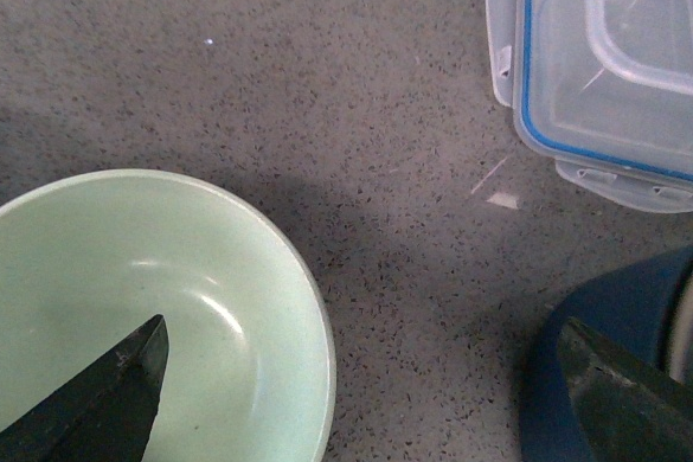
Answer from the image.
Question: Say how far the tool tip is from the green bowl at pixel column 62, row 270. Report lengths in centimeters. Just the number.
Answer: 12.5

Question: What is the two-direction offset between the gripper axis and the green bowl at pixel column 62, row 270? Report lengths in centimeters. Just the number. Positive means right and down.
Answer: [-10.1, 3.2]

